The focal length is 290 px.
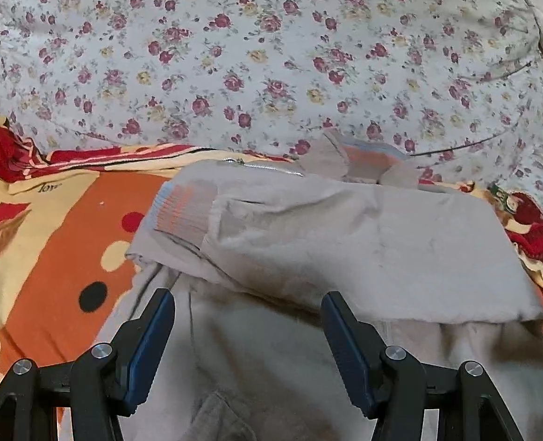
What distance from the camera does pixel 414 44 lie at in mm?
388

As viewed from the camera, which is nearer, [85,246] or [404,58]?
[85,246]

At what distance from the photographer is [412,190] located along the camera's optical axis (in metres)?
0.31

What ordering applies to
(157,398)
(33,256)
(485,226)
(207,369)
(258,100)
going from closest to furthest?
(157,398), (207,369), (33,256), (485,226), (258,100)

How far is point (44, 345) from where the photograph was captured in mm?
165

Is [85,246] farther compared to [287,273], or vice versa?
[85,246]

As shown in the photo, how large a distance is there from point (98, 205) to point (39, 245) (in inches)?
3.61

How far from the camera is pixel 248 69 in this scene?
38.1cm

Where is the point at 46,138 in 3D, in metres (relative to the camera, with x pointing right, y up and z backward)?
(-0.396, 0.150, -0.383)

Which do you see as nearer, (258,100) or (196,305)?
(196,305)

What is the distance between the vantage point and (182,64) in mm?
372

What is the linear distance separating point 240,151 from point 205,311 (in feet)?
0.91

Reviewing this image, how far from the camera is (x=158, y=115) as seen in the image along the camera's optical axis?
0.39 metres

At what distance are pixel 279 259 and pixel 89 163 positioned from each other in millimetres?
337

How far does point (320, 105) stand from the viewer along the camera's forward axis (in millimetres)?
393

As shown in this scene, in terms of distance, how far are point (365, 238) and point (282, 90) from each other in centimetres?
25.0

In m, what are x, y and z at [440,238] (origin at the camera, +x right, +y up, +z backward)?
(0.180, -0.017, -0.267)

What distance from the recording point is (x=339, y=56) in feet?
1.28

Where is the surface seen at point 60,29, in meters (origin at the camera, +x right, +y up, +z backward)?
(-0.383, 0.368, -0.341)

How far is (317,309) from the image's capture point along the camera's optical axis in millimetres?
202

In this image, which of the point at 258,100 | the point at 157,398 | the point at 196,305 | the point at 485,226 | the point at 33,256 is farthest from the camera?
the point at 258,100

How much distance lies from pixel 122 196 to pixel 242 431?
0.973 ft

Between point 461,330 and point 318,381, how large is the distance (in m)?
0.13
